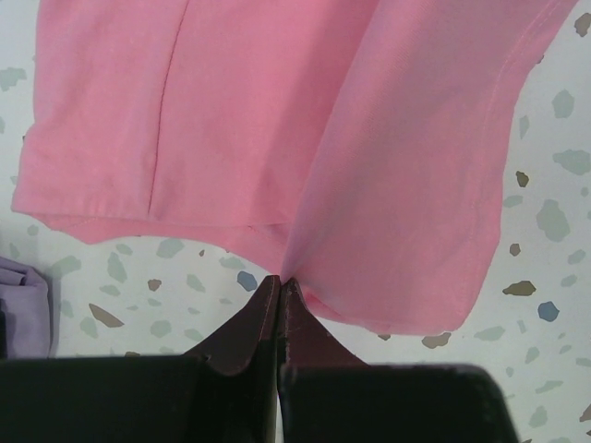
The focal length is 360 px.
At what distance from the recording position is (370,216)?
20.2cm

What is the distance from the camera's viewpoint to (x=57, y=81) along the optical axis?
0.20 m

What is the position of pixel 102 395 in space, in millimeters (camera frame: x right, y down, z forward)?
(-17, 15, 31)

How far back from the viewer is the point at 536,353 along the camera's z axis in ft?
0.79

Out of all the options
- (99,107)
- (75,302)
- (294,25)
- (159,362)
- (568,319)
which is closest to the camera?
(159,362)

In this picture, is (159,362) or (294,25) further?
(294,25)

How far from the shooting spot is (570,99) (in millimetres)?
187

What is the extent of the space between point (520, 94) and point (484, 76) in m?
0.02

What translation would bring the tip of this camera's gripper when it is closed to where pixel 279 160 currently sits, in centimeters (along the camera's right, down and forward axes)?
(-0.5, -6.2, 6.1)

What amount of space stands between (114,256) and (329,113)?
0.17 m

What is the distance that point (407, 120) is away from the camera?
0.19 metres

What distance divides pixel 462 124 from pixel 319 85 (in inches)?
3.12

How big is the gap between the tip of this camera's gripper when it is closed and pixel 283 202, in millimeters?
78

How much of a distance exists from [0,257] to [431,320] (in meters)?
0.30

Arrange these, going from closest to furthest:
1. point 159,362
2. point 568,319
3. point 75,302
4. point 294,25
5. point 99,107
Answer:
point 159,362
point 294,25
point 99,107
point 568,319
point 75,302

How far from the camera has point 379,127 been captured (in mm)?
183

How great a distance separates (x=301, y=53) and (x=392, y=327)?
176 mm

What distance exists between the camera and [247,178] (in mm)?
215

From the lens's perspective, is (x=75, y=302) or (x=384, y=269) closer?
(x=384, y=269)

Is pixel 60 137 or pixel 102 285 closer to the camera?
pixel 60 137

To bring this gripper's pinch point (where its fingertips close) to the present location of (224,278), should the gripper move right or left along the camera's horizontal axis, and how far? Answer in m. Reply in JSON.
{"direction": "left", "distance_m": 0.043}

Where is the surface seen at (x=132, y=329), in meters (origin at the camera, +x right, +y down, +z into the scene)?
(-0.123, 0.077, 0.261)

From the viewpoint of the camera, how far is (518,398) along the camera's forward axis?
0.26 m

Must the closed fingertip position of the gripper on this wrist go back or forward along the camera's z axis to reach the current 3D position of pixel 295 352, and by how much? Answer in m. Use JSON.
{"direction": "back", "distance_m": 0.073}

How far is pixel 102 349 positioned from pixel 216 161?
175mm

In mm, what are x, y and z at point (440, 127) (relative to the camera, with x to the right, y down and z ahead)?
(74, -51, 190)

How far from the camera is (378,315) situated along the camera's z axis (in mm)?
229
